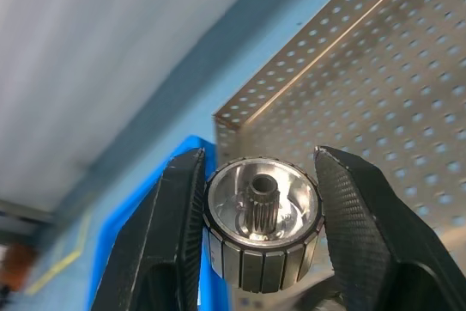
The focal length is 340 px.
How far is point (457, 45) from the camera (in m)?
0.25
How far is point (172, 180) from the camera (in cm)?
7.8
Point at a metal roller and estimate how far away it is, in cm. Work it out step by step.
Position in the image: (263, 218)
Edge pixels: (263, 157), (263, 292)
Span in pixels = 292 - 157 = 135 px
True span: about 3.7 cm
Depth = focal length * true span / span in pixels = 340 * 3.7 / 135 = 9.3 cm
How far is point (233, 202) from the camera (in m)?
0.09
